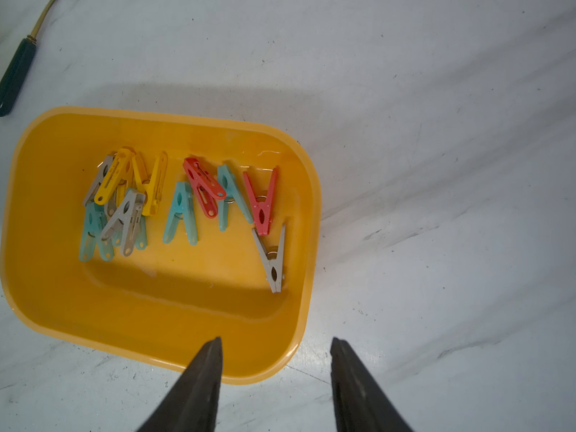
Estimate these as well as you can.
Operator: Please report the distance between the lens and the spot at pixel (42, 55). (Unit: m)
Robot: 0.256 m
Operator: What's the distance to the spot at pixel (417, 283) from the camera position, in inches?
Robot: 8.3 in
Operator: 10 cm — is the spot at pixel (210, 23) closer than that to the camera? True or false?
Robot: False
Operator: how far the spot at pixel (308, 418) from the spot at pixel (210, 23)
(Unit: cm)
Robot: 35.9 cm
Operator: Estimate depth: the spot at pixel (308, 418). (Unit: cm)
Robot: 21.9 cm
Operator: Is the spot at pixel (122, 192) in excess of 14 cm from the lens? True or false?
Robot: True
